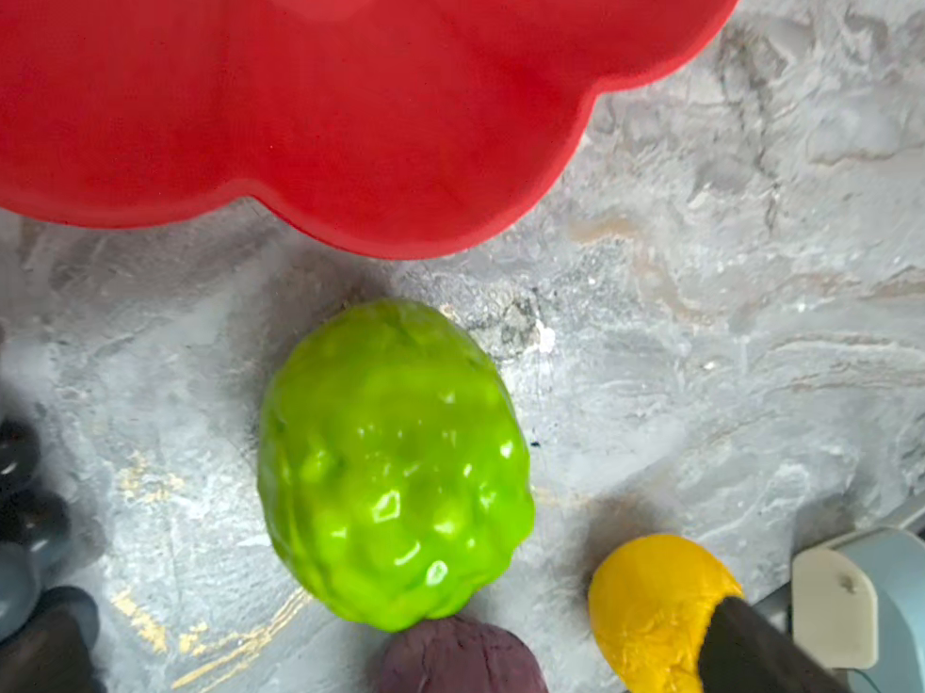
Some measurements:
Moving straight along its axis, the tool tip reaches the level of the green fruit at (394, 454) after 4 cm.
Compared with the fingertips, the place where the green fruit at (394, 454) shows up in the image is higher.
